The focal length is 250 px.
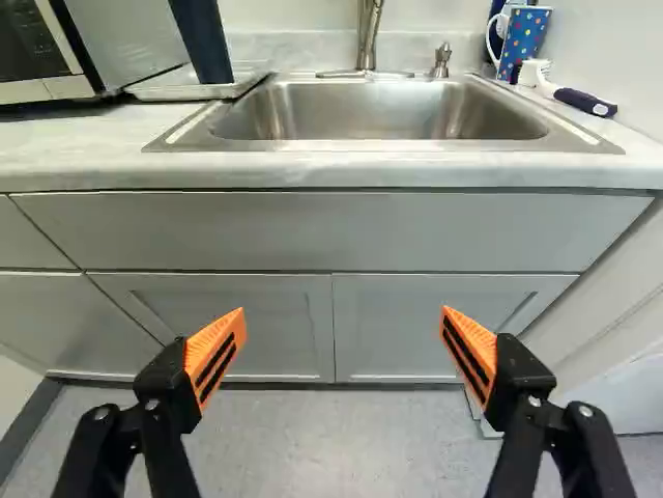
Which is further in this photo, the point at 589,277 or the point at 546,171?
the point at 589,277

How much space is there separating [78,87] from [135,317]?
454 millimetres

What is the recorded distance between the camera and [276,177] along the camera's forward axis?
12.01 inches

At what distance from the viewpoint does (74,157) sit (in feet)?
1.02

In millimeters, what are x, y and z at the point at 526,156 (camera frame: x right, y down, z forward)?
(231, -127, 303)

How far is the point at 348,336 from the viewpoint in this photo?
641 millimetres

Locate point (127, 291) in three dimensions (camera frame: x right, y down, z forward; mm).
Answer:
(-420, 64, 486)

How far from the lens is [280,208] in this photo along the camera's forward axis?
0.34 metres

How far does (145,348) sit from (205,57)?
731mm

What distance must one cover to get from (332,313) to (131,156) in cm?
42.7

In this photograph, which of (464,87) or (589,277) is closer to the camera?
(589,277)

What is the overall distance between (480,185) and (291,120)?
0.53m

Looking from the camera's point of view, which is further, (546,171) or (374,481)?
(374,481)

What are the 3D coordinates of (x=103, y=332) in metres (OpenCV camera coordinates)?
(-0.605, 0.189, 0.623)

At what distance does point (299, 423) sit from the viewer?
816mm

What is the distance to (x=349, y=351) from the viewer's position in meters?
0.70

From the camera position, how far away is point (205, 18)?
43.6 cm

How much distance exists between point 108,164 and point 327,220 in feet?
0.92

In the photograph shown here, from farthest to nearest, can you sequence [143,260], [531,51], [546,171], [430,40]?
[430,40]
[531,51]
[143,260]
[546,171]

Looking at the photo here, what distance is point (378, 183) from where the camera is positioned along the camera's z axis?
0.31 m

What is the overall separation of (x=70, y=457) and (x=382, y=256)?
374mm

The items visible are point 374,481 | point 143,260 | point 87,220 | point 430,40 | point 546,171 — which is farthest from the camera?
point 374,481

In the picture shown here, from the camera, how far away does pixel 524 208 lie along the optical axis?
1.107 ft
